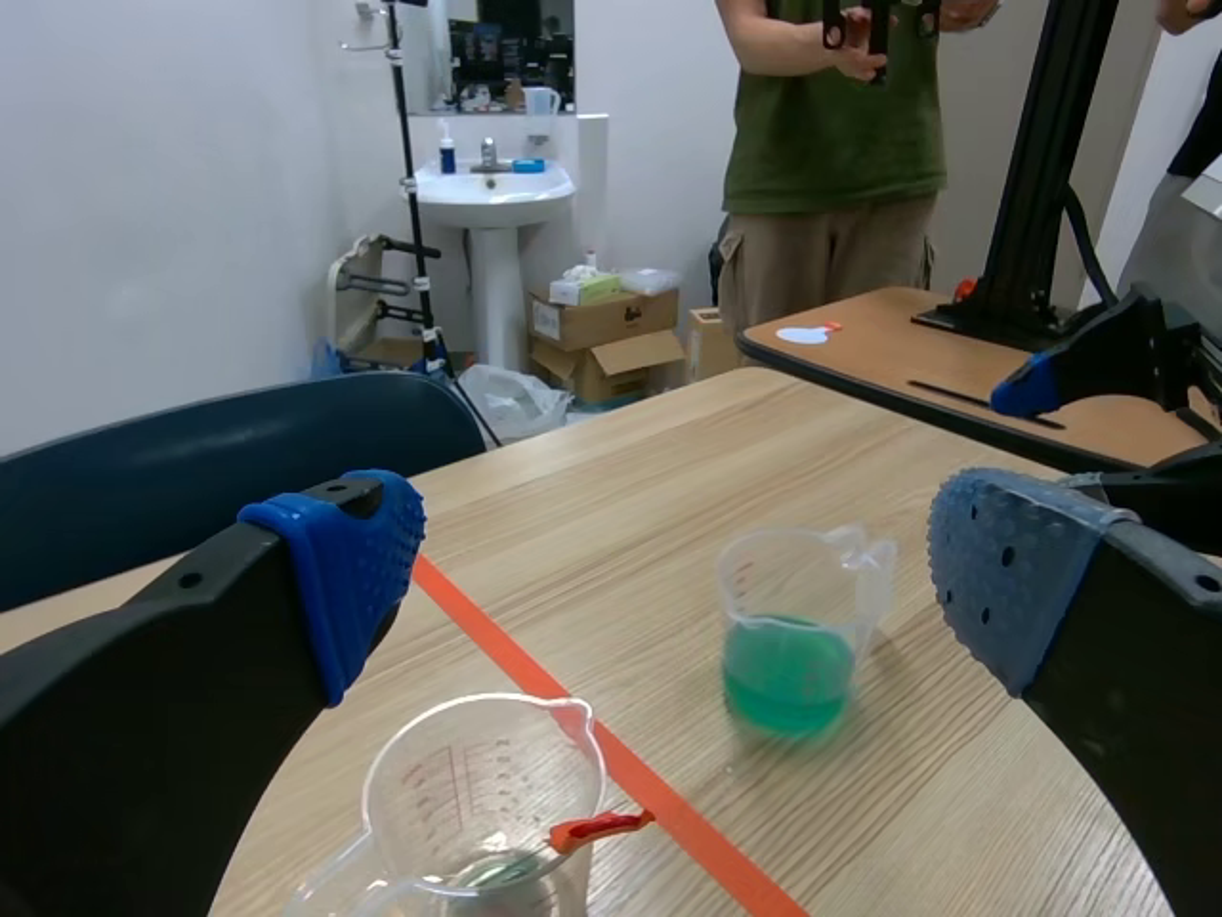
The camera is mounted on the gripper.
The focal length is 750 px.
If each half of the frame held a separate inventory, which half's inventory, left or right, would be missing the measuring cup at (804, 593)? left
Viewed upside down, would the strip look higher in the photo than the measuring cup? yes
